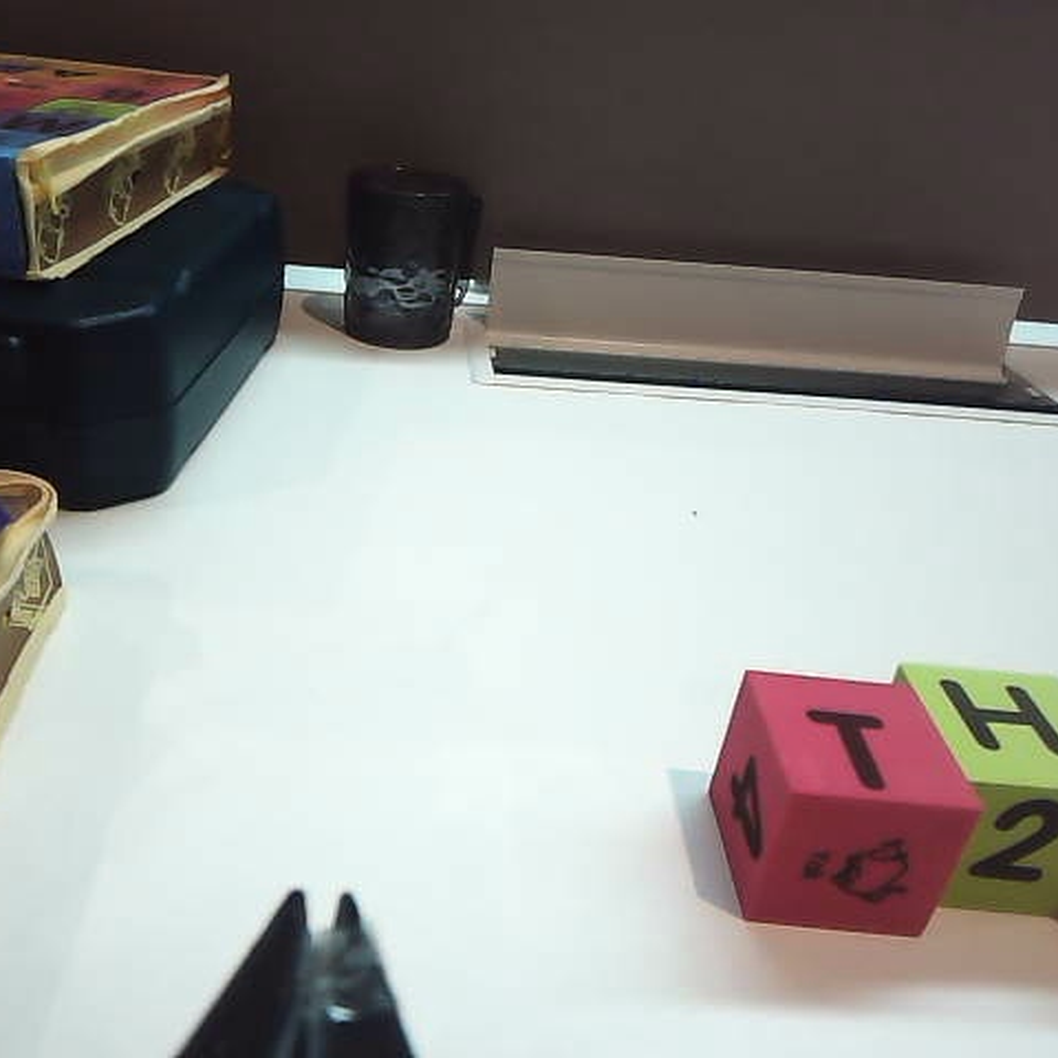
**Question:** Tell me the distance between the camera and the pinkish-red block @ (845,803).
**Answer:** about 10.2 inches

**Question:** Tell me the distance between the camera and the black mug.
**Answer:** about 24.4 inches

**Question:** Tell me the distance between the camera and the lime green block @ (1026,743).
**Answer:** about 11.1 inches

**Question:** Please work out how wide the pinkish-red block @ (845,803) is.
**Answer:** about 3.0 inches

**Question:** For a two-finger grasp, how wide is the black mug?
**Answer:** about 3.1 inches

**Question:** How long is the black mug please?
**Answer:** about 4.4 inches

